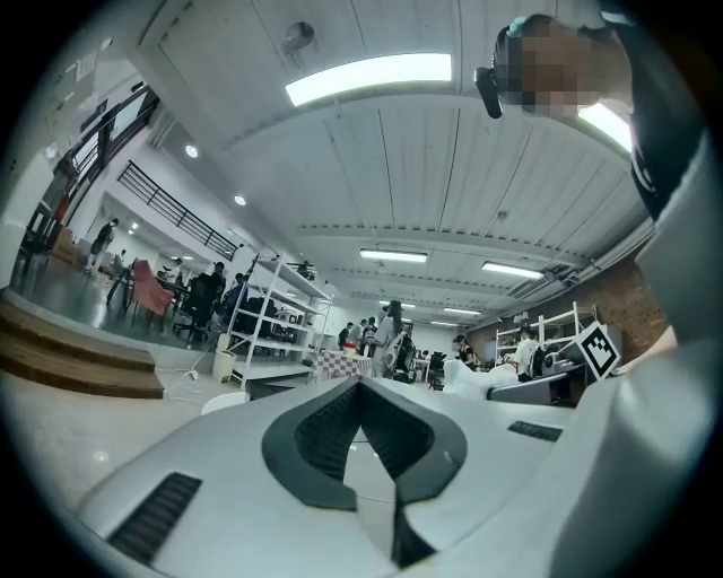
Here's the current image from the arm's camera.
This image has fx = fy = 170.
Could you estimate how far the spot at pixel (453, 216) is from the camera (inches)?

90 in

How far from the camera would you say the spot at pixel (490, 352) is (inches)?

191 in

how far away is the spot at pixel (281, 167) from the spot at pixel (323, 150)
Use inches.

29 in

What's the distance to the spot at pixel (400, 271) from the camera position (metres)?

4.37 m

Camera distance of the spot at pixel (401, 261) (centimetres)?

387 cm

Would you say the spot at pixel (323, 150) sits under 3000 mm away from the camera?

Yes

